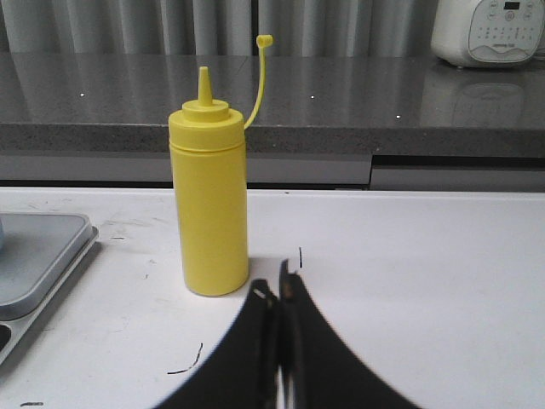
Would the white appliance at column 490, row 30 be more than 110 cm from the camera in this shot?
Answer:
no
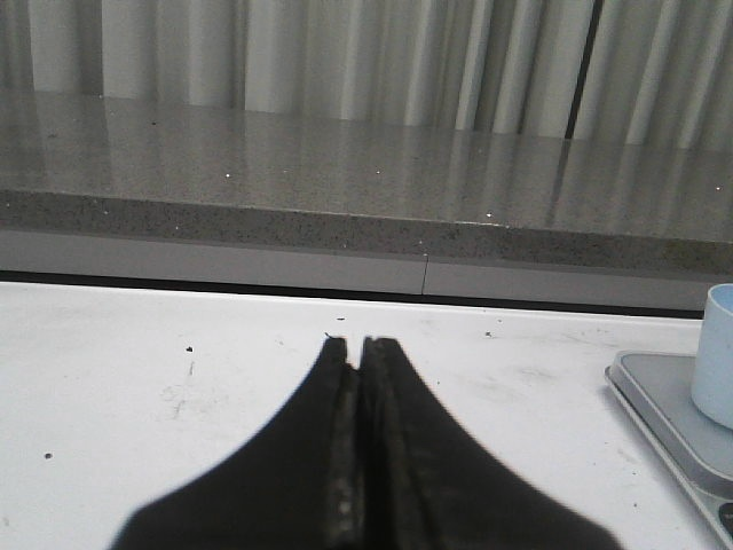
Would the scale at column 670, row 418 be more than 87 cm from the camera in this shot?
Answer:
no
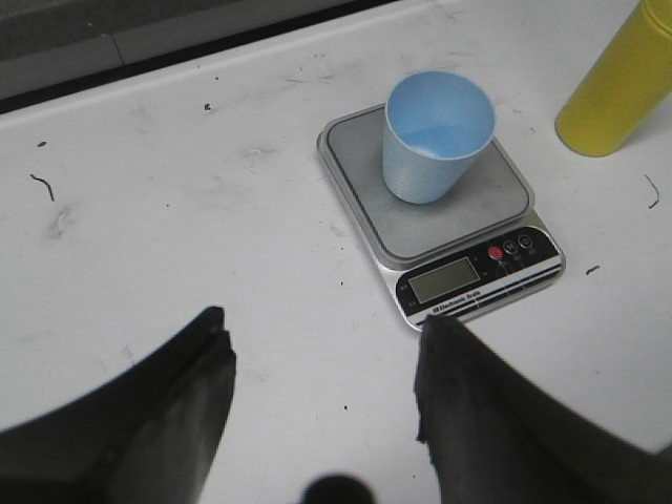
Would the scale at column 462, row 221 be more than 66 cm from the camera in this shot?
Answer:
no
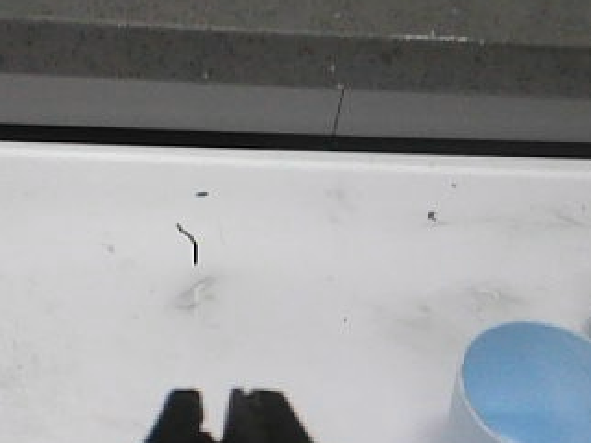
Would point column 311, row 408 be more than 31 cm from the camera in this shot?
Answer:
yes
